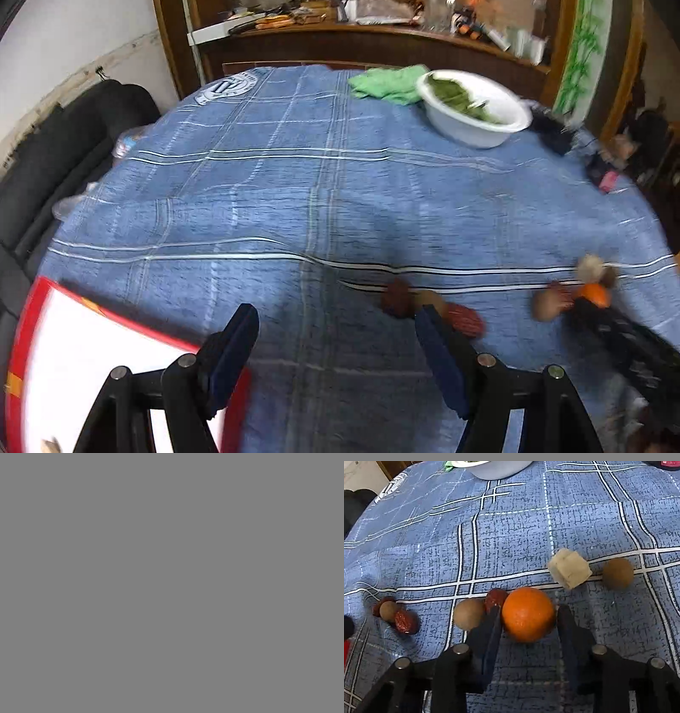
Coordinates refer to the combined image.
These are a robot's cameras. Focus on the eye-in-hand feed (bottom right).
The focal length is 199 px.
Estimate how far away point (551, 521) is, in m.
0.175
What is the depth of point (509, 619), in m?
0.104
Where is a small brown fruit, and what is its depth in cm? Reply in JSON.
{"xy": [397, 615], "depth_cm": 14.7}
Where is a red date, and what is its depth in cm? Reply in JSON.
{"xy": [495, 597], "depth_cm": 13.2}
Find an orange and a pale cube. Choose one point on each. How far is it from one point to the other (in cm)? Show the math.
Orange: at (529, 619), depth ≈ 10.0 cm
Pale cube: at (569, 567), depth ≈ 12.2 cm
Offset in the image plane ≈ 3.6 cm
Depth offset = 12.2 - 10.0 = 2.2 cm
Straight-line distance = √(offset in the image plane² + depth offset²) = √(3.6² + 2.2²) = 4.2 cm
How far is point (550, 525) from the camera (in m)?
0.173
